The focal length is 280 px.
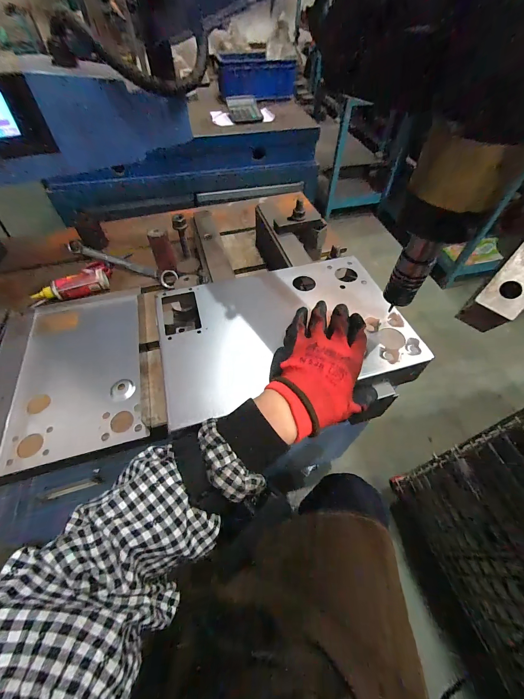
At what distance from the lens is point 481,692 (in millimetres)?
765

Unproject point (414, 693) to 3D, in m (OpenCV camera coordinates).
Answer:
(0.189, 0.427, 0.345)

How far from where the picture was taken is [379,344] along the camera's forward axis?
33.2 centimetres

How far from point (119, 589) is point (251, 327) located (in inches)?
10.42

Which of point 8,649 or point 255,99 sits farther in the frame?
point 255,99

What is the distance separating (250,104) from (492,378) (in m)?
1.60

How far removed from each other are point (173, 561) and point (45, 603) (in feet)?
0.28

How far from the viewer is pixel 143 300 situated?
492mm

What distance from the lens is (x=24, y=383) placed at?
440 mm

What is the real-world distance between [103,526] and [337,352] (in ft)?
0.80

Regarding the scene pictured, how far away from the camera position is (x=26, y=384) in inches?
17.21

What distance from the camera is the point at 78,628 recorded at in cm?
15.9

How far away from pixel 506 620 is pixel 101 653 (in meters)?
0.95

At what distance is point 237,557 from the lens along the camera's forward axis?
18.09 inches

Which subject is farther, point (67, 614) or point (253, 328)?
point (253, 328)

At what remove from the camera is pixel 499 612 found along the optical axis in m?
0.67

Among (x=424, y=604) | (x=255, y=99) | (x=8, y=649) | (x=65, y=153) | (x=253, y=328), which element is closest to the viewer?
(x=8, y=649)

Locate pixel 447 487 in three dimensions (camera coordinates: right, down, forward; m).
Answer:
(0.486, 0.361, 0.726)

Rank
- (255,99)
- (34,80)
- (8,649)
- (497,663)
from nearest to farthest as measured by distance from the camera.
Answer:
(8,649) → (34,80) → (497,663) → (255,99)

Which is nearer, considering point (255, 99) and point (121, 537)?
point (121, 537)

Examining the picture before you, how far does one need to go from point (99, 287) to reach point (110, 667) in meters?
0.56

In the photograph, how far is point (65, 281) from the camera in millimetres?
543

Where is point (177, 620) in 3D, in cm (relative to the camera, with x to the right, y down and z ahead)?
(-11.9, 38.2, 39.1)
